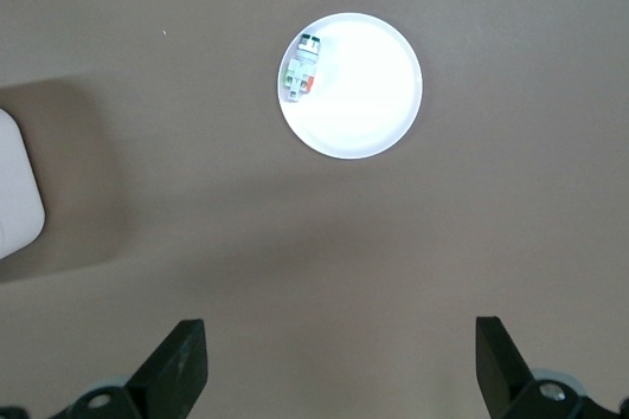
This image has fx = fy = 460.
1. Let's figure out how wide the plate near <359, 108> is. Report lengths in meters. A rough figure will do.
roughly 0.19m
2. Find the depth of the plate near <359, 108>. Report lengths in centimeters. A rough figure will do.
The depth is 61cm.
